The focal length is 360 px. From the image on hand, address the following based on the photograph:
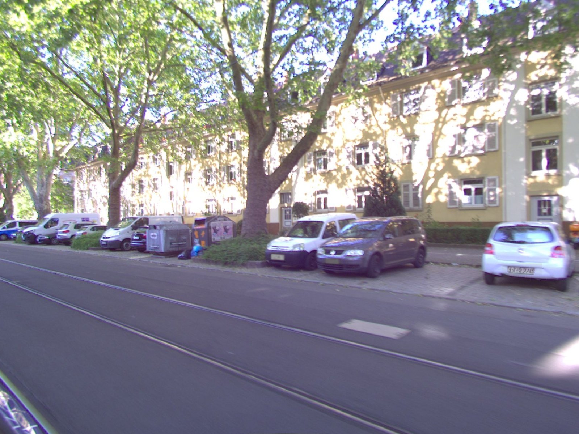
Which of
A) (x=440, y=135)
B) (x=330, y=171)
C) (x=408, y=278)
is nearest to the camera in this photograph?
(x=408, y=278)

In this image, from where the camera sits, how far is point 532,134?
60.2ft

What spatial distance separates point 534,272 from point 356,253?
12.8ft

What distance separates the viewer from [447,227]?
57.7ft

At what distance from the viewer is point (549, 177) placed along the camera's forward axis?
1789cm

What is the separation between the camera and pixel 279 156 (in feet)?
96.6

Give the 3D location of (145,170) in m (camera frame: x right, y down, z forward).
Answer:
(-17.52, -5.55, 43.90)

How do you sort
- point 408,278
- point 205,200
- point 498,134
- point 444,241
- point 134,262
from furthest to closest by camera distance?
point 205,200, point 498,134, point 444,241, point 134,262, point 408,278

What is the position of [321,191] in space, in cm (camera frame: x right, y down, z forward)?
(283, -211, 3136)

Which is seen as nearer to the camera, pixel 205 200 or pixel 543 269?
pixel 543 269

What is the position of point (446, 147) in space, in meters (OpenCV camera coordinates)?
(9.14, -3.96, 21.14)

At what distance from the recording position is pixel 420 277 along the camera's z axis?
9.37m

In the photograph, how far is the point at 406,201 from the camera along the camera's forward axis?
892 inches

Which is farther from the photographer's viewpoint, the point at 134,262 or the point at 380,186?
the point at 380,186

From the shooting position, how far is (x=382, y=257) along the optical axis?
9902 millimetres

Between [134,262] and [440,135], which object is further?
[440,135]

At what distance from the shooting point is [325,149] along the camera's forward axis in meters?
26.7

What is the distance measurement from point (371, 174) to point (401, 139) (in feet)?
12.3

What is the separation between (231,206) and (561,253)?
29.2 m

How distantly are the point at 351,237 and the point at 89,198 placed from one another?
54.9m

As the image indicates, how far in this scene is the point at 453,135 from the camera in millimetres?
20834

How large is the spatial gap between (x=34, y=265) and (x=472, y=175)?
21334 millimetres

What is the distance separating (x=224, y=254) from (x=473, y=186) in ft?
49.1
